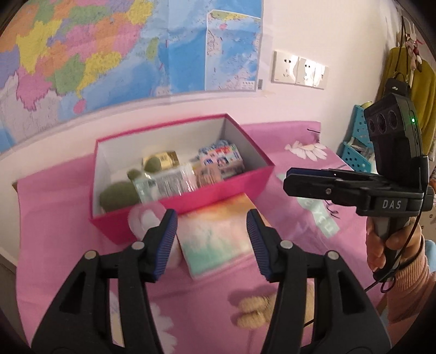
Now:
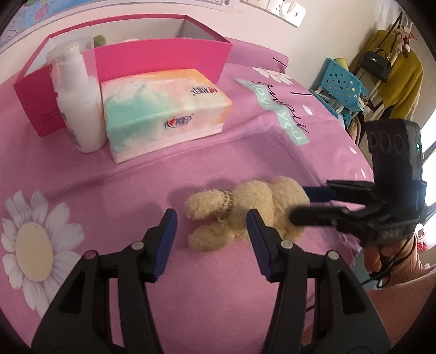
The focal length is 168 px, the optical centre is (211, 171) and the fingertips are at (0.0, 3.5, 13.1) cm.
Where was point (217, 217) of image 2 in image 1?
[257, 311]
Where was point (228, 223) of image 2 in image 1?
[263, 315]
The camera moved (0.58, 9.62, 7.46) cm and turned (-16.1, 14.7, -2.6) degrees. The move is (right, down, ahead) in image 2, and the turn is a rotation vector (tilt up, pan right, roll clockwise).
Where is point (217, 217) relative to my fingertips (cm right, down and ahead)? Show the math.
Same point in image 1: (257, 311)
Lens distortion: too large to triangulate
Depth by eye ≈ 12.7 cm
Right of the camera = (x − centre x) × depth / focal length = (217 − 211) × 12.7 / 168 = 0.5 cm
Down from the camera = (y − centre y) × depth / focal length = (217 − 171) × 12.7 / 168 = 3.5 cm
Offset = (right, down, depth) − fingertips = (0.5, 3.5, 12.7) − (0.0, 3.5, 13.1) = (0.5, 0.0, -0.4) cm
Between the fingers? yes
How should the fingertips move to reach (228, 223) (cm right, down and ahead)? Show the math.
Same point in image 1: (263, 315)
Lens distortion: too large to triangulate
Depth by eye ≈ 12.4 cm
Right of the camera ≈ 1.3 cm
Down from the camera ≈ 4.0 cm
Offset = (right, down, depth) − fingertips = (1.3, 4.0, 12.4) − (0.0, 3.5, 13.1) = (1.3, 0.5, -0.7) cm
Between the fingers? yes
